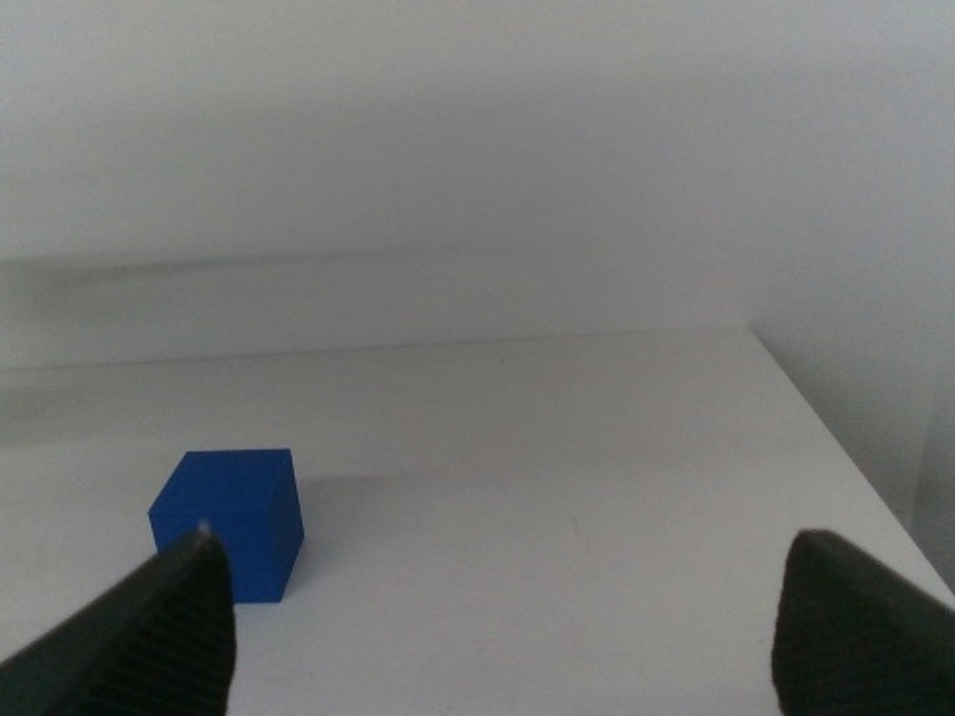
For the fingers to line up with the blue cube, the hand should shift 109 mm to the left.
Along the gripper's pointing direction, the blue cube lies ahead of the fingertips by 255 mm.
